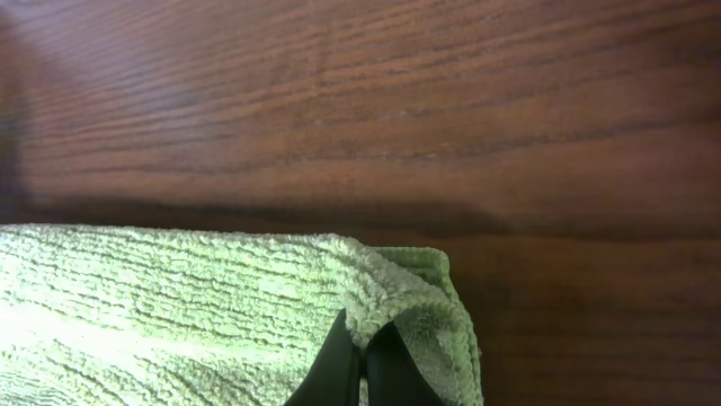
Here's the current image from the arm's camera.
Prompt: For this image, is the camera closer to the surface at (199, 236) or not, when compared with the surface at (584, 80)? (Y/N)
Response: N

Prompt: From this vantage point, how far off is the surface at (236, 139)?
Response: around 16.6 centimeters

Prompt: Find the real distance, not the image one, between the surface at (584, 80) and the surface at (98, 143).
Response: around 24.2 centimeters

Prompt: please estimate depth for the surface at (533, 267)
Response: around 10.6 centimeters

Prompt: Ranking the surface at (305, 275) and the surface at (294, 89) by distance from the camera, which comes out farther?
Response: the surface at (294, 89)

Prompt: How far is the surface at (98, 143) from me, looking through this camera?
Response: around 21.1 centimeters

